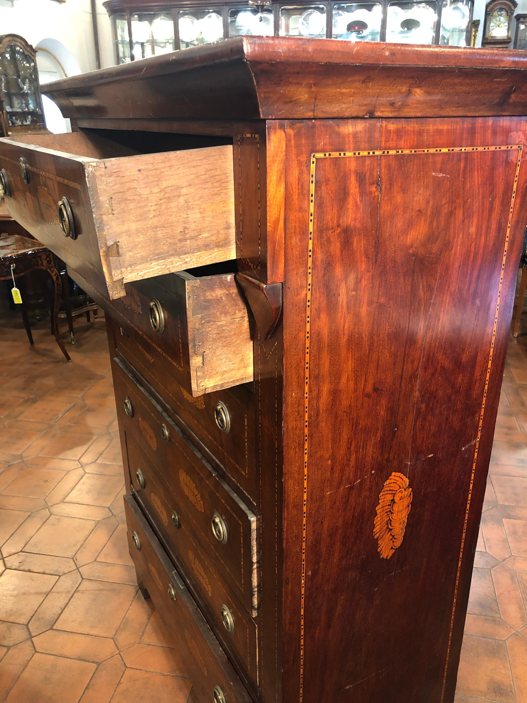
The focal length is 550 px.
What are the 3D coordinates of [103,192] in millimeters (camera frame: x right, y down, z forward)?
(-201, -200, 688)

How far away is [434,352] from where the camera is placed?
1.06m

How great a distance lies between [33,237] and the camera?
14.6ft

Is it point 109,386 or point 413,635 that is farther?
point 109,386

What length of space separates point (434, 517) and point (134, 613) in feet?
4.57

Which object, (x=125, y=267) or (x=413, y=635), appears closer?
(x=125, y=267)

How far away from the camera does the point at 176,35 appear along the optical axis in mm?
6848

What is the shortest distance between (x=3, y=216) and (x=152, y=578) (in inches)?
144

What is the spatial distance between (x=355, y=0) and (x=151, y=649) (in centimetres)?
685

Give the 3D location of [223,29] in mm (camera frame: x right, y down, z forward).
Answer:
(-488, -3968, 6746)

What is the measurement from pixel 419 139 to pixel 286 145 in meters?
0.25

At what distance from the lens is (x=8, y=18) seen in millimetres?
5871

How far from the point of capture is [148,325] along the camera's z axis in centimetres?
111

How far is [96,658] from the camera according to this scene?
76.0 inches

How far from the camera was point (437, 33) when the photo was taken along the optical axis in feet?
21.0

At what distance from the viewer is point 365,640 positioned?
125 cm

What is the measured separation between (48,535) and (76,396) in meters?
1.40

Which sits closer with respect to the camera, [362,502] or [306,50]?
[306,50]

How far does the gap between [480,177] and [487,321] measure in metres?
0.30

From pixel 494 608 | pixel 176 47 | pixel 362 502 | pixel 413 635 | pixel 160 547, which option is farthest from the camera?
pixel 176 47

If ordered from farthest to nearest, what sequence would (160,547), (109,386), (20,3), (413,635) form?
(20,3), (109,386), (160,547), (413,635)

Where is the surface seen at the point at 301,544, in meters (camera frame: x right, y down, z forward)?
(0.07, 0.36, 1.02)

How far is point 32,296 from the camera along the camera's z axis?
534 cm
